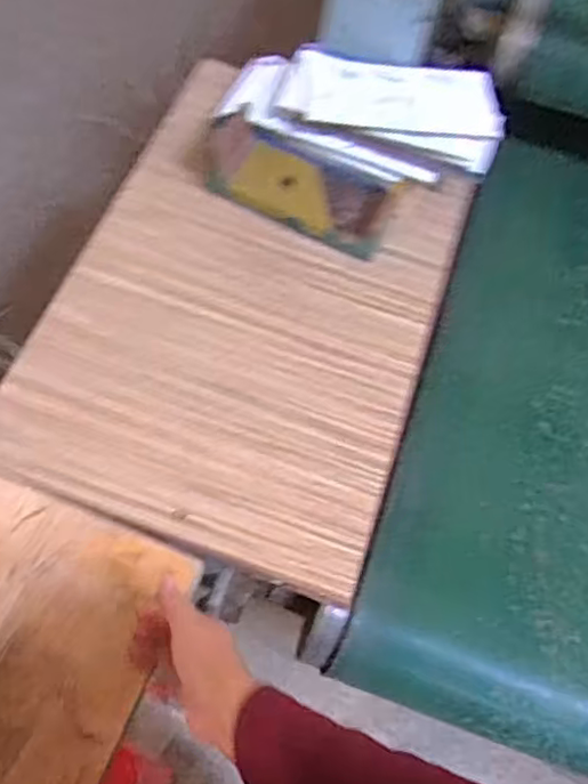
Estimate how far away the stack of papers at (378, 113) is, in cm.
89.0
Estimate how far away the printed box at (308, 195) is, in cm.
86.4
